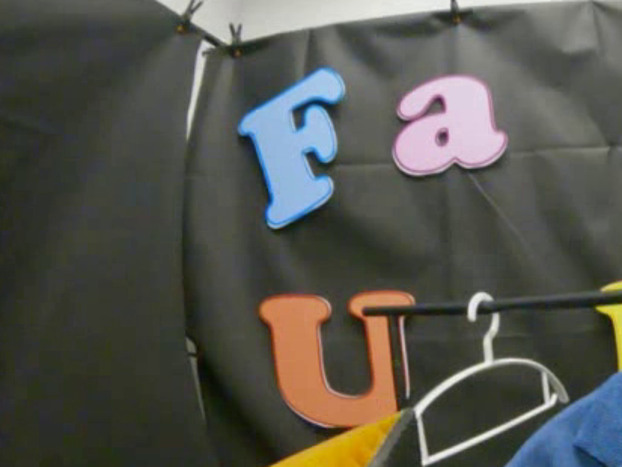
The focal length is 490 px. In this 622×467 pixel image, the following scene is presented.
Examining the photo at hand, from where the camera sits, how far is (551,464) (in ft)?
0.997

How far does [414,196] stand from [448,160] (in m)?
0.093

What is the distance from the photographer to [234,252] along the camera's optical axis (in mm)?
935

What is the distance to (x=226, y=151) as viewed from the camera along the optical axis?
101.1cm

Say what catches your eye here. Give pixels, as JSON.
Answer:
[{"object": "empty white hanger", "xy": [490, 390]}]

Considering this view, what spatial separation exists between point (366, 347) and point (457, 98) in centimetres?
53.1

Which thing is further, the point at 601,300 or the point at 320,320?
the point at 320,320

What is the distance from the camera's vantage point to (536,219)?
0.721 metres

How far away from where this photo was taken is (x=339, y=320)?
82.5cm

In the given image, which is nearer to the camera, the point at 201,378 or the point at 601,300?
the point at 601,300

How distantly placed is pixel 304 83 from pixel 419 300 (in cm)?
54.7

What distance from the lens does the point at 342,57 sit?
971 millimetres

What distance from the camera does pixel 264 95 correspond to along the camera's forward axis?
1.018 m

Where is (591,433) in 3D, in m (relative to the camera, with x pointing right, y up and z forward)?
(0.193, -0.182, 0.295)

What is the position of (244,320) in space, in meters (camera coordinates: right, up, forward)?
(-0.135, -0.179, 0.902)

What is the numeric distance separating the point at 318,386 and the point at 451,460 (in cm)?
26.3

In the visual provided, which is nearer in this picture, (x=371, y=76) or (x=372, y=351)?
(x=372, y=351)

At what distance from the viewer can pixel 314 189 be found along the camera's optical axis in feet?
2.932
